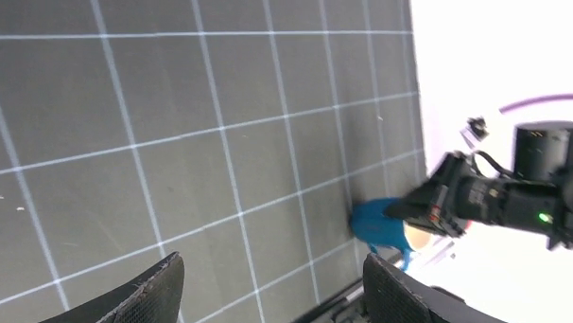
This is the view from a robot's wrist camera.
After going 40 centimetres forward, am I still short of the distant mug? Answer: nope
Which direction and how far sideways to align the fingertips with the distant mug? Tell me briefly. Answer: Estimate: 15.1 centimetres to the right.
